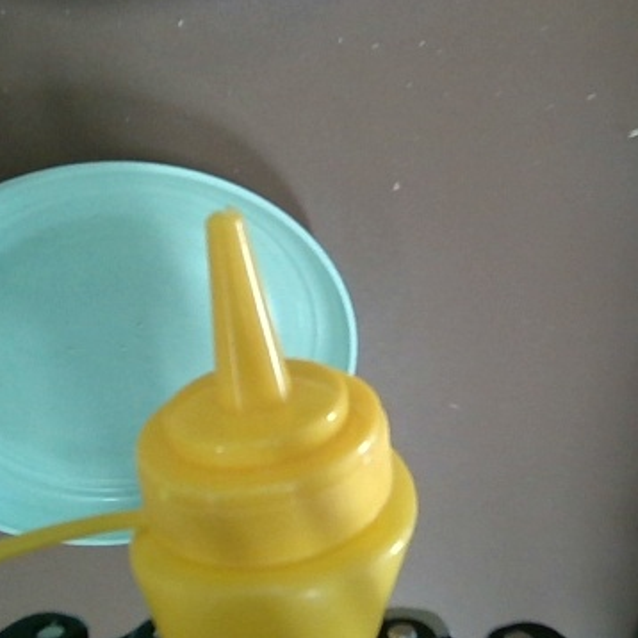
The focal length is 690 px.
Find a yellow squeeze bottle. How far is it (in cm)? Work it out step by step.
Position in the image: (278, 492)
Opposite edges: (138, 456), (409, 539)
Span in pixels = √((409 - 138)² + (539 - 456)²) = 283 px
Real span ≈ 4.0 cm
Depth = focal length × real span / span in pixels = 690 × 4.0 / 283 = 9.8 cm
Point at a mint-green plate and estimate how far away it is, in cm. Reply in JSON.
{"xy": [38, 319], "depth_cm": 28.9}
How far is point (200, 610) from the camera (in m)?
0.091
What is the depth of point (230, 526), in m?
0.089
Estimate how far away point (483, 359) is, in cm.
39.4
